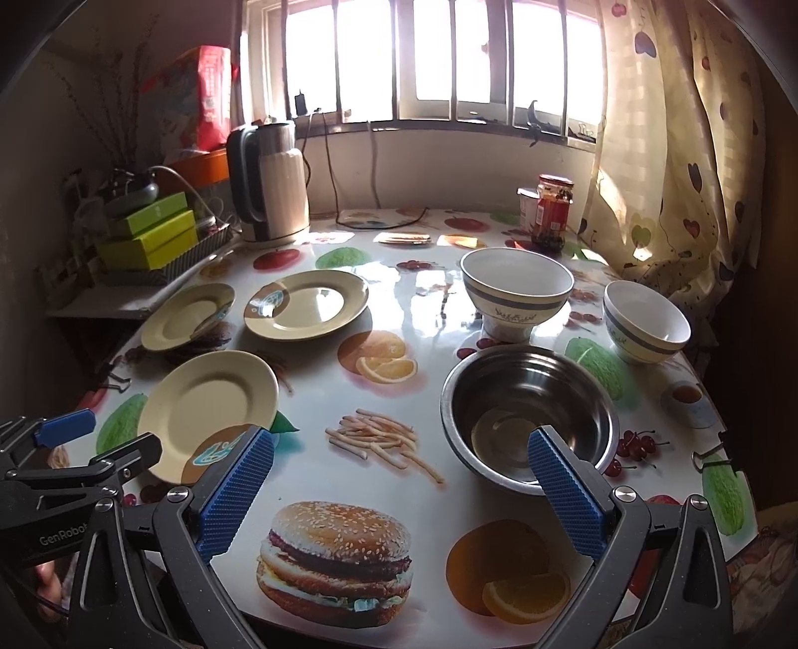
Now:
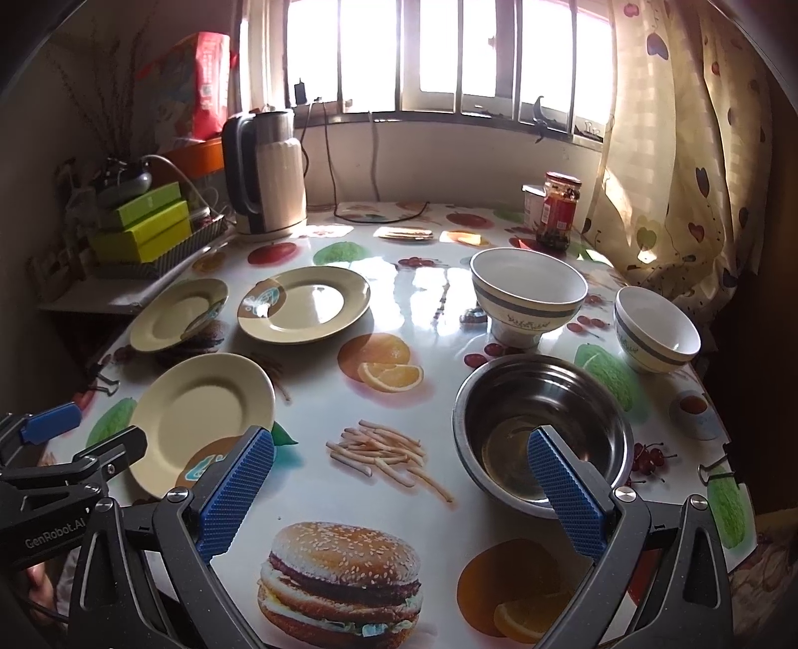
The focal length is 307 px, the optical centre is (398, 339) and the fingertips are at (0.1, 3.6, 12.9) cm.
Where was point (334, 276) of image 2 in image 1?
[335, 278]
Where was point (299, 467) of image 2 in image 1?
[300, 452]
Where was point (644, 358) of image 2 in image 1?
[633, 348]
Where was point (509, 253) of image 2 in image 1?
[500, 252]
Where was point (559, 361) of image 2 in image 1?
[544, 351]
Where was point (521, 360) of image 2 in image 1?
[506, 350]
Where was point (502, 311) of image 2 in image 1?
[490, 306]
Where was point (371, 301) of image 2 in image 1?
[369, 302]
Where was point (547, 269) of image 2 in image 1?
[535, 265]
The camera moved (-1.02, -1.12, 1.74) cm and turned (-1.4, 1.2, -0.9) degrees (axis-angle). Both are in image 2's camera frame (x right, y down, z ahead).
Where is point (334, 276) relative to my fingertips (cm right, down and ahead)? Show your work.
In image 1: (335, 278)
Lens distortion: small
Corrected for the turn = (335, 278) rotated by (1.4, -1.2, 0.9) degrees = (329, 269)
Parallax in y = 269 - 276 = -7 px, too small to triangulate
Depth ≈ 35.6 cm
Right of the camera ≈ -7.6 cm
Down from the camera ≈ -7.5 cm
From the fingertips = (right, down, depth) - fingertips = (-7.6, -7.5, 35.6) - (0.1, 3.6, 12.9) = (-7.7, -11.1, 22.7) cm
Would closing now pinch that exact spot? no
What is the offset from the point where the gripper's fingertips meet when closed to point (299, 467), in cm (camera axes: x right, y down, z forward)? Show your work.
In image 1: (300, 452)
Lens distortion: too large to triangulate
Depth ≈ 18.9 cm
Right of the camera ≈ -6.8 cm
Down from the camera ≈ 8.7 cm
From the fingertips = (right, down, depth) - fingertips = (-6.8, 8.7, 18.9) - (0.1, 3.6, 12.9) = (-6.9, 5.1, 6.0) cm
Would closing now pinch that exact spot? no
